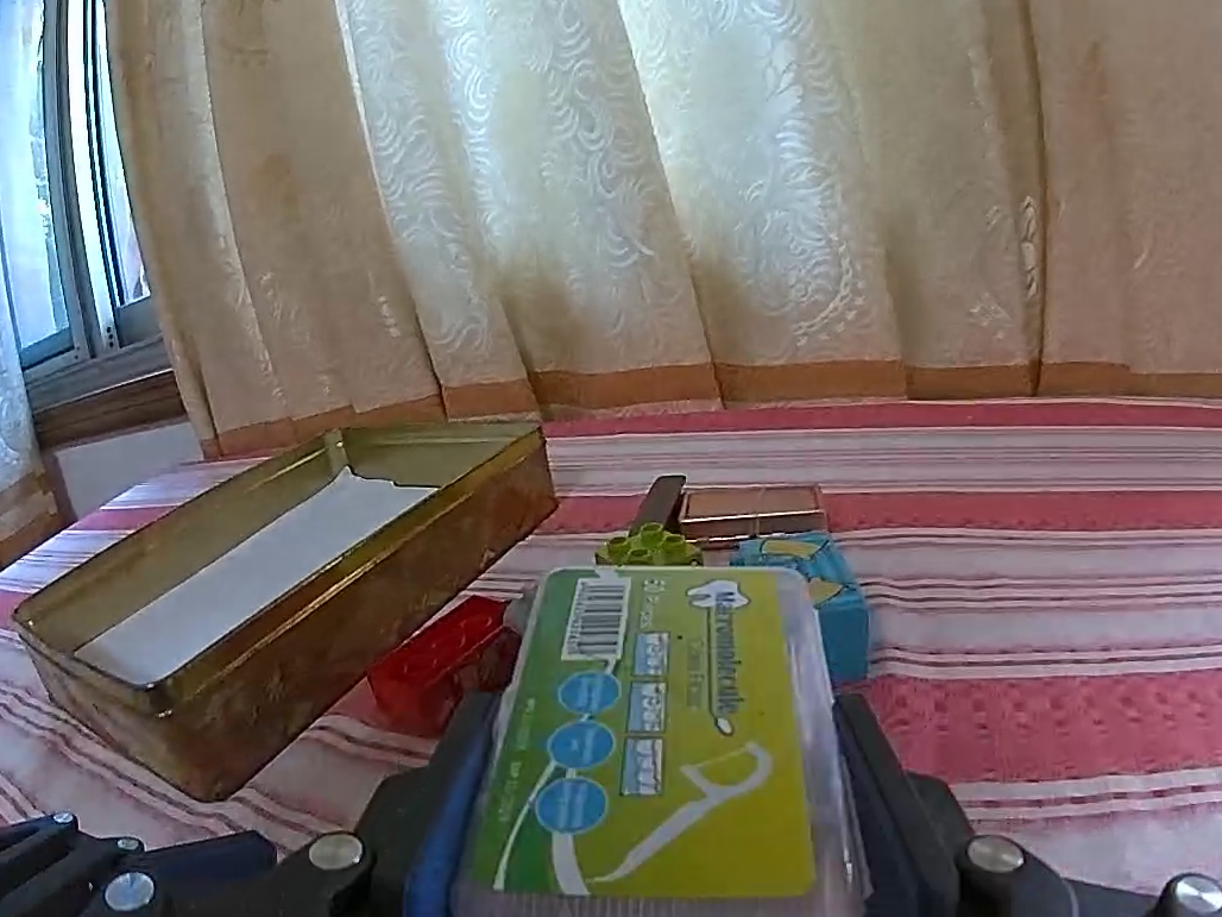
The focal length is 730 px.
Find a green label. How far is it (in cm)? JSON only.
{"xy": [648, 762], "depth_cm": 9.6}
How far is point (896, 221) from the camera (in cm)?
50.2
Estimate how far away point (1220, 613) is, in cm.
24.2
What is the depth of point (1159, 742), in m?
0.190
